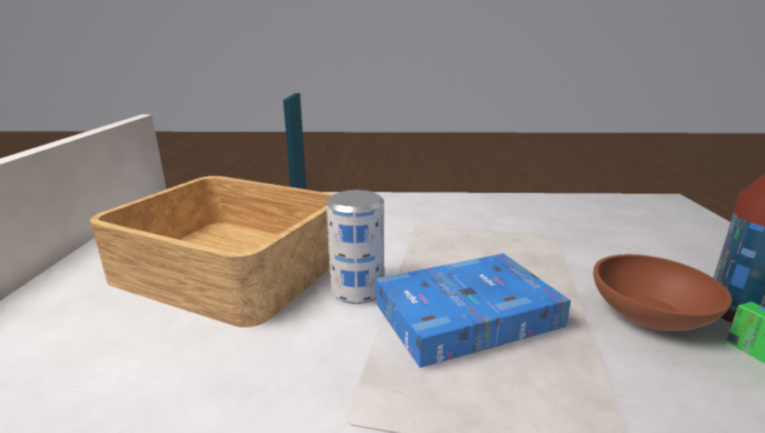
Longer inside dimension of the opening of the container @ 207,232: 238 mm
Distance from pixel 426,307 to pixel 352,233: 112 mm
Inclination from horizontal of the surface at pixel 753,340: 90°
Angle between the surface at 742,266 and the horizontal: 90°
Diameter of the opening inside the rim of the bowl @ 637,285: 122 mm
